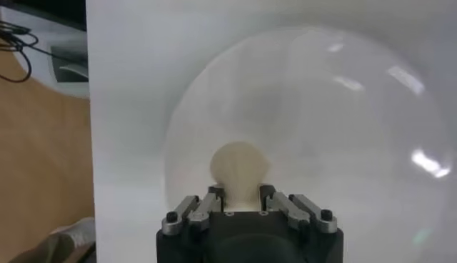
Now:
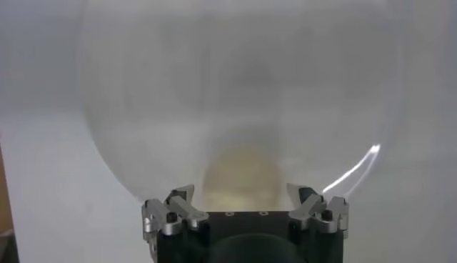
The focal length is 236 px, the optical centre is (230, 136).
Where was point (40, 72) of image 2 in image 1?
[131, 150]
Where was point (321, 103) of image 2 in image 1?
[366, 196]
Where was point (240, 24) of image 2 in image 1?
[299, 124]
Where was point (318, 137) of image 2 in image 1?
[360, 224]
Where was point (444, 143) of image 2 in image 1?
out of view
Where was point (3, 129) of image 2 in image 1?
[99, 192]
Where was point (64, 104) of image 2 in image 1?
[146, 177]
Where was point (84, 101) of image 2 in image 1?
[163, 177]
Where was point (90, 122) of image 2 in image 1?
[167, 196]
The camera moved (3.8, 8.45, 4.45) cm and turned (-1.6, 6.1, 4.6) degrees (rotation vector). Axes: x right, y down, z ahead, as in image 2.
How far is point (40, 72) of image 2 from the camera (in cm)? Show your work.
Same point in image 1: (131, 150)
Lens distortion: small
With the camera's turn undone = (131, 150) rotated by (1.6, -6.1, -4.6) degrees = (101, 153)
Parallax in y = 153 − 72 = 81 px
Pixels from centre = 153 − 136 = 17 px
Depth = (focal length × move down − pixels from centre × move ahead) / parallax = (236 × 8.45 − 17 × 4.45) / 81 = (1994.2 − 75.65) / 81 = 1918.55 / 81 = 23.7 cm
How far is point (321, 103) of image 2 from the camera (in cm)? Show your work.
Same point in image 1: (366, 196)
Lens distortion: small
With the camera's turn undone = (366, 196) rotated by (1.6, -6.1, -4.6) degrees = (337, 177)
Parallax in y = 177 − 103 = 74 px
Pixels from centre = 177 − 136 = 41 px
Depth = (focal length × move down − pixels from centre × move ahead) / parallax = (236 × 8.45 − 41 × 4.45) / 74 = (1994.2 − 182.45) / 74 = 1811.75 / 74 = 24.5 cm
